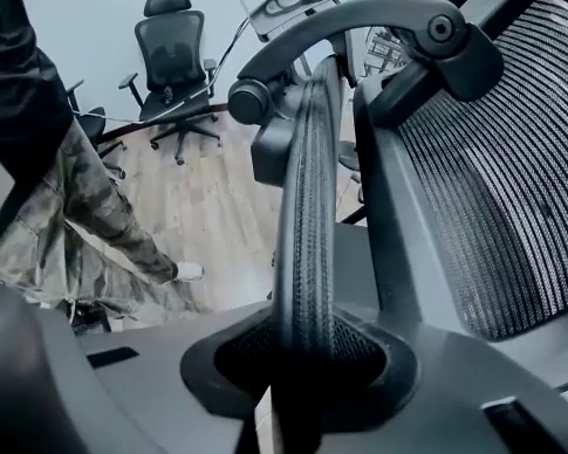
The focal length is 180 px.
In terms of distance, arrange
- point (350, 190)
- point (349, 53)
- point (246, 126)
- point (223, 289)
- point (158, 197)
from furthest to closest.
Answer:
point (246, 126) → point (350, 190) → point (158, 197) → point (223, 289) → point (349, 53)

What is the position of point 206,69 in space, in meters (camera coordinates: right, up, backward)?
(-0.524, 0.988, -0.843)

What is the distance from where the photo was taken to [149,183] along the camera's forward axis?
1.194m

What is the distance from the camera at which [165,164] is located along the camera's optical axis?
1280mm

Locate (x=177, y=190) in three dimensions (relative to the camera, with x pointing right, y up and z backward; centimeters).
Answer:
(-79.0, 25.8, -119.7)

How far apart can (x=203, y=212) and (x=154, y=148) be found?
88.1 cm

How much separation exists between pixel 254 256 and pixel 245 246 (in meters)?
0.088

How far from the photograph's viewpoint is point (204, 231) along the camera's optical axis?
1.099 meters

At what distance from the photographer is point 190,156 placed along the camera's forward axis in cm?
133.8

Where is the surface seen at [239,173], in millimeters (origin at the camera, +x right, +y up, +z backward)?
(-348, 406, -1314)

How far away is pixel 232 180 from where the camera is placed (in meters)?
1.279

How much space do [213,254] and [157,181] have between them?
30.17 inches

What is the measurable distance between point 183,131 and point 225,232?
976 mm

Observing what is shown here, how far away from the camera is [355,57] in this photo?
146 millimetres

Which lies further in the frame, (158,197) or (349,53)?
(158,197)

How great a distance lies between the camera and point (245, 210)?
3.915 feet

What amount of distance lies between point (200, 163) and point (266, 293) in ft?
3.617

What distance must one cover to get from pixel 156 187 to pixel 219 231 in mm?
646

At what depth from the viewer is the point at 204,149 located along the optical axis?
4.545 feet

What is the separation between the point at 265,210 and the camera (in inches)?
47.65

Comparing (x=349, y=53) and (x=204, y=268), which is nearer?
(x=349, y=53)

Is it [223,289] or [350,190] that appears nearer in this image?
[223,289]

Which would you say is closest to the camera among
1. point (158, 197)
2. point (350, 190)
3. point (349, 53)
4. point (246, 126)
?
point (349, 53)
